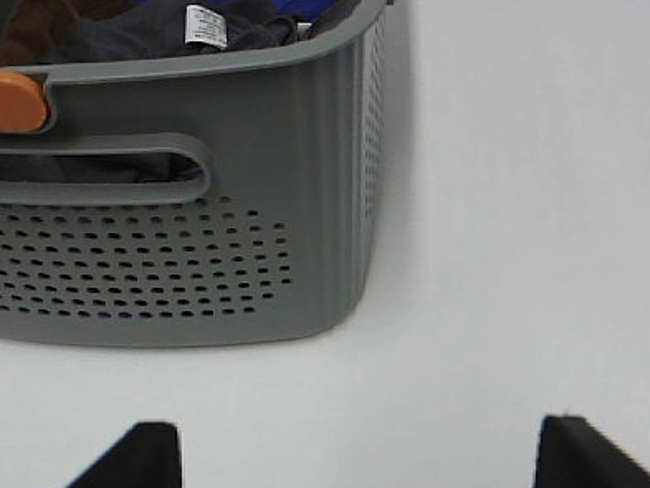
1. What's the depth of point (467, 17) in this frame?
About 63.2 cm from the camera.
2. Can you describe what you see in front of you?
A grey plastic basket with small holes in its side sits on a plain white surface, holding dark, brown and blue fabric items. One of the items has a white label, and there is an orange piece on the basket's rim. The dark tips of my gripper show at the bottom of the view, with nothing between them.
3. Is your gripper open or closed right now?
It's open
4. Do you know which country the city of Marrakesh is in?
Marrakesh is in Morocco.
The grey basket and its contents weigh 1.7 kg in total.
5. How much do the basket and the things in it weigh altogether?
1.7 kg
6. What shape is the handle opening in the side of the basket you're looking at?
It is a long, horizontal slot with rounded corners.
